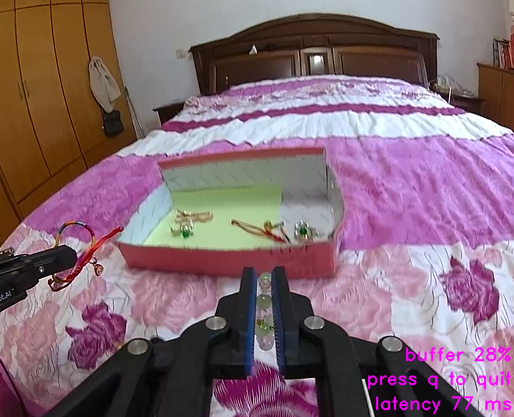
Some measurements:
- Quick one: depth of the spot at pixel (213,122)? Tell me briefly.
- Somewhere near 102.0 cm.
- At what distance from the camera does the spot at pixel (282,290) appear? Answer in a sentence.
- I'd say 9.8 cm.
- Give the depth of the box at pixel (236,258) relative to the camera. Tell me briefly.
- Somewhere near 25.4 cm.
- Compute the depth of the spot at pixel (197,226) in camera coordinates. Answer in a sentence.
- It's about 37.1 cm away.
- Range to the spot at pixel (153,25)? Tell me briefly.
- 176.8 cm or so.
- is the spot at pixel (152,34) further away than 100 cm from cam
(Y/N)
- Y
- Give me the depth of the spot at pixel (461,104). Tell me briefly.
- Maybe 129.3 cm.
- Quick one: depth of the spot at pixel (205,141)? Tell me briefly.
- Approximately 76.0 cm.
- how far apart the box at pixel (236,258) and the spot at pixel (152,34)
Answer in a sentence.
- I'd say 249.8 cm.
